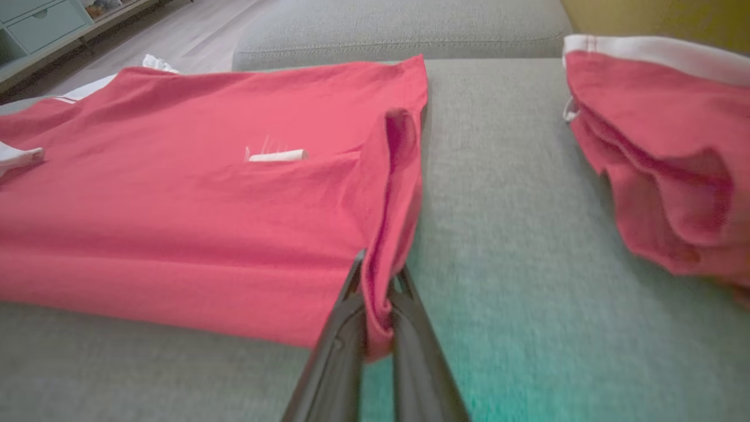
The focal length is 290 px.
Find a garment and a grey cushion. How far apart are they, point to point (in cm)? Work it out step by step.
Garment: at (652, 104), depth ≈ 12.5 cm
Grey cushion: at (311, 33), depth ≈ 42.8 cm
Gap in the image plane ≈ 33.0 cm
Depth gap = 42.8 − 12.5 = 30.3 cm
Straight-line distance = √(gap in the image plane² + depth gap²) = √(33.0² + 30.3²) = 44.8 cm
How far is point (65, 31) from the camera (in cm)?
147.4
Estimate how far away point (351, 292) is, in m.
0.086
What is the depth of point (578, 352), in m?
0.100
